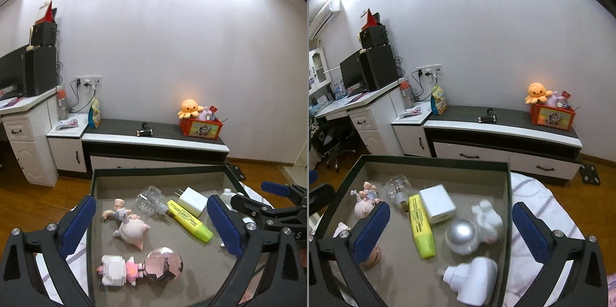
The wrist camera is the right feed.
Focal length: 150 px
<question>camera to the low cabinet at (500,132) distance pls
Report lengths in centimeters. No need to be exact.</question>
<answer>About 90 cm.</answer>
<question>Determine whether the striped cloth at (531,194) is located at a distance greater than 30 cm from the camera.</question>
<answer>No.</answer>
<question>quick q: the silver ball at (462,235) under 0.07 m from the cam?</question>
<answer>No.</answer>
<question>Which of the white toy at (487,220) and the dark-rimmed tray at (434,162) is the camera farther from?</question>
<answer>The dark-rimmed tray is the farther one.</answer>
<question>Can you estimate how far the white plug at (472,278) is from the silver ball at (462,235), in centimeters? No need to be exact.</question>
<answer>Approximately 5 cm.</answer>
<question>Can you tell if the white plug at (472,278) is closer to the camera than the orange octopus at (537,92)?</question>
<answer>Yes.</answer>
